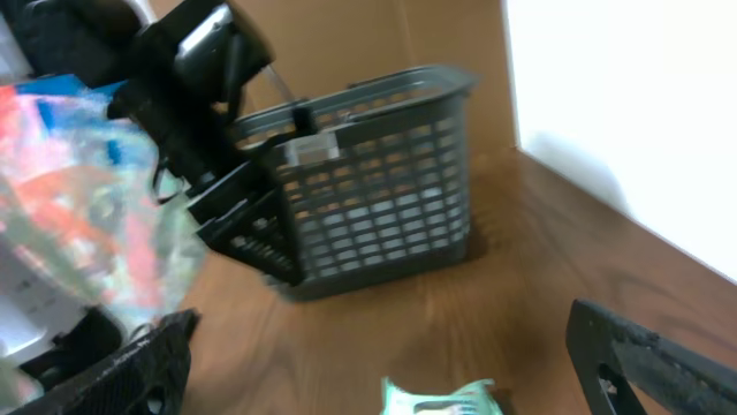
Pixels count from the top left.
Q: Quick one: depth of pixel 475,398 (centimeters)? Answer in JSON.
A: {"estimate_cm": 35.8}
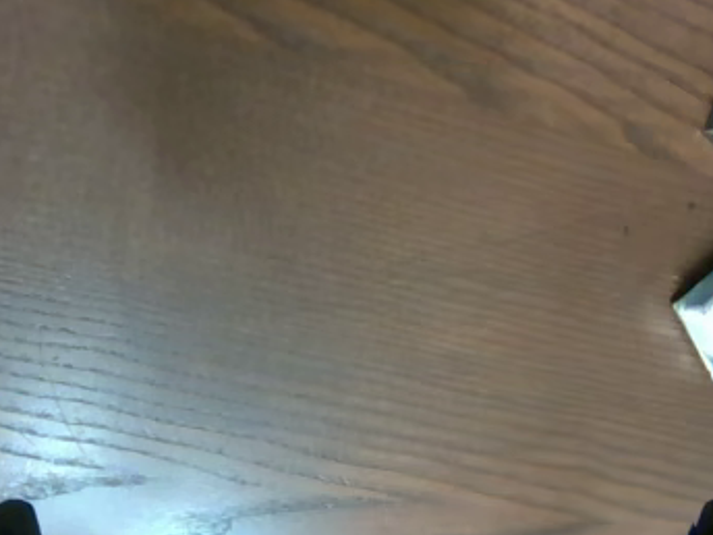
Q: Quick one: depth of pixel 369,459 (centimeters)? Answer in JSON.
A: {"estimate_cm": 30.0}
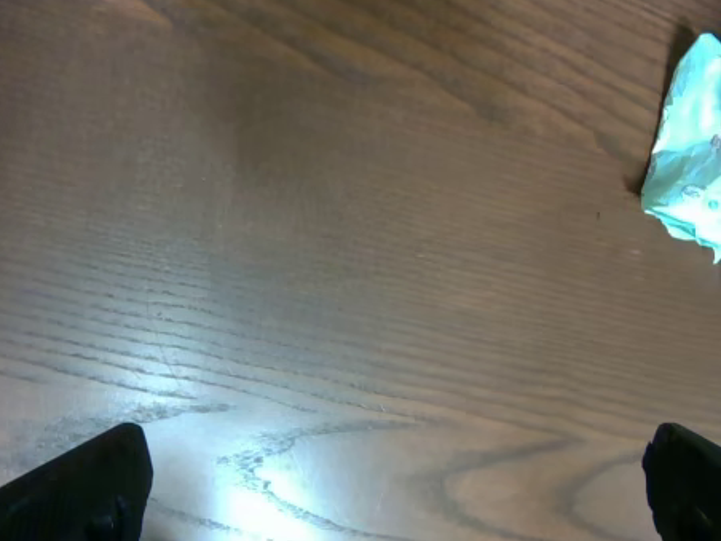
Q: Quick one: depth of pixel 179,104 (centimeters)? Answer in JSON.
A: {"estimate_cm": 25.7}
